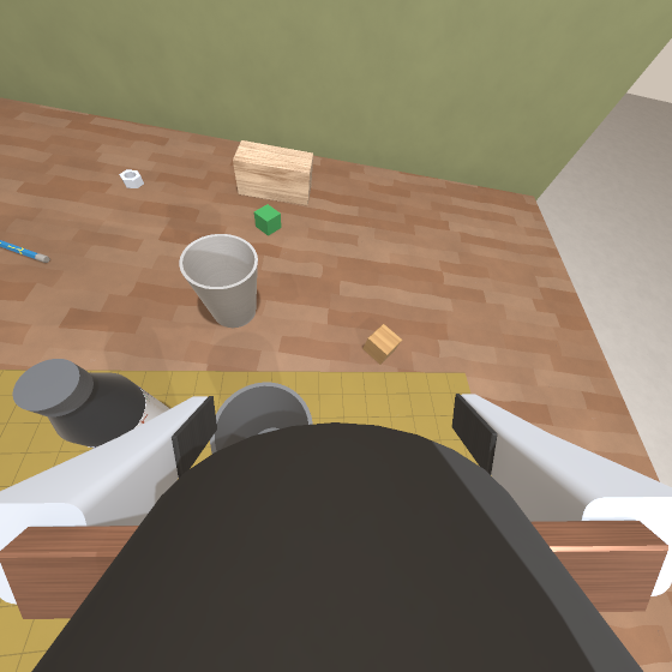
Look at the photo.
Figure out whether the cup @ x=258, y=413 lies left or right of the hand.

Left

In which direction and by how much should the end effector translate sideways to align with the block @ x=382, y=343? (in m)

Right: 0.057 m

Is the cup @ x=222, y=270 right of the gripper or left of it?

Left

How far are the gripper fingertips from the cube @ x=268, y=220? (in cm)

37.5 cm

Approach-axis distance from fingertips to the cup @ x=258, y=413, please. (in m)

0.129 m

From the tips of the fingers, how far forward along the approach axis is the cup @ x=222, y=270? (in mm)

248 mm

